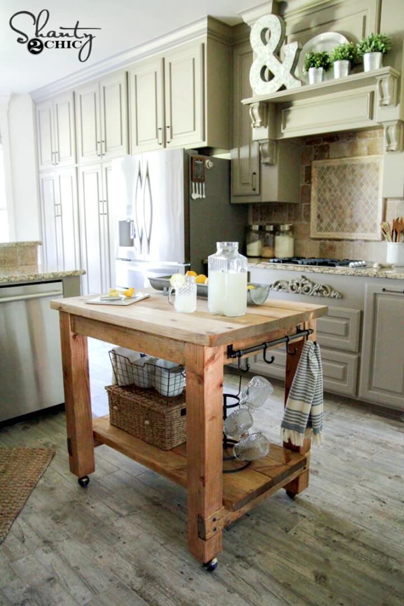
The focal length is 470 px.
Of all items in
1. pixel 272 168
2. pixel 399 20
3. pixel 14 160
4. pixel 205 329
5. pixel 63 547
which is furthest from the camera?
pixel 14 160

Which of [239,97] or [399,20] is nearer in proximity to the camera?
[399,20]

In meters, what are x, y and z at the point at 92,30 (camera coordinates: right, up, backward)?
(-0.84, 2.10, -3.59)

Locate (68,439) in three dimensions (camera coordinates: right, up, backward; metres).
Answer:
(-0.58, -0.59, -2.02)

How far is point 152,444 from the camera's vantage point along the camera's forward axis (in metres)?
1.86

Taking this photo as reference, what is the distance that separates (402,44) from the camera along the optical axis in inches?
103

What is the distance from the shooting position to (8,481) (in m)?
2.03

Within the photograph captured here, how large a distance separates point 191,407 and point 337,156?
2522 millimetres

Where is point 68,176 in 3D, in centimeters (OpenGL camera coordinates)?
(-143, 135, -497)

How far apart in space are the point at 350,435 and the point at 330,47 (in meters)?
2.38

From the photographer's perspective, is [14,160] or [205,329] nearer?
[205,329]

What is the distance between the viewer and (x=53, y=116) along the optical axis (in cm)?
505

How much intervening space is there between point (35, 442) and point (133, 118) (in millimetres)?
2904

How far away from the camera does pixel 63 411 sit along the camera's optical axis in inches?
112

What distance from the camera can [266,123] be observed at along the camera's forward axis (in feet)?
10.6

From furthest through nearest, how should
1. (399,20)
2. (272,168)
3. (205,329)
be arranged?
(272,168) → (399,20) → (205,329)

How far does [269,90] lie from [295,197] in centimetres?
80

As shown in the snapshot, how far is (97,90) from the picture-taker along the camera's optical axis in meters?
4.45

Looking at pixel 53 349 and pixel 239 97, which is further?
pixel 239 97

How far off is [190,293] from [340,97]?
199 cm

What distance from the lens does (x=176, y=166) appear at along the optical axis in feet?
11.0

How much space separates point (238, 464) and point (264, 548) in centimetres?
29

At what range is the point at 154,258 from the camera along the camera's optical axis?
3.64m
